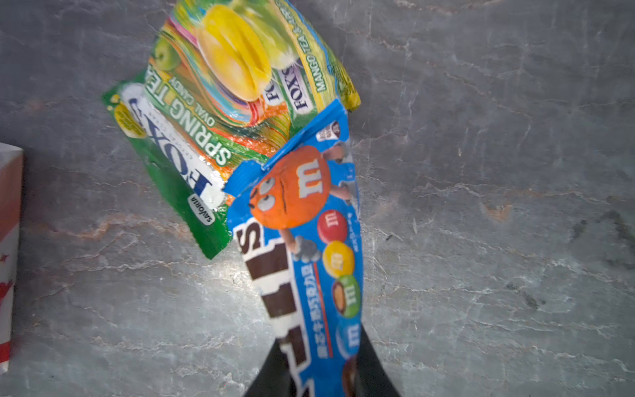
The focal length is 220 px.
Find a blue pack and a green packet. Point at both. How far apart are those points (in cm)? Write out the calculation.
Blue pack: pixel (292, 214), depth: about 7.3 cm
Green packet: pixel (243, 73), depth: about 12.4 cm
Gap across the image: about 7.6 cm
Depth gap = 12.4 - 7.3 = 5.1 cm
Total distance = sqrt(gap across the image^2 + depth gap^2) = sqrt(7.6^2 + 5.1^2) = 9.2 cm
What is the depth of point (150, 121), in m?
0.14
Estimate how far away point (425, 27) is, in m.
0.15
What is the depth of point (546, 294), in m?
0.16
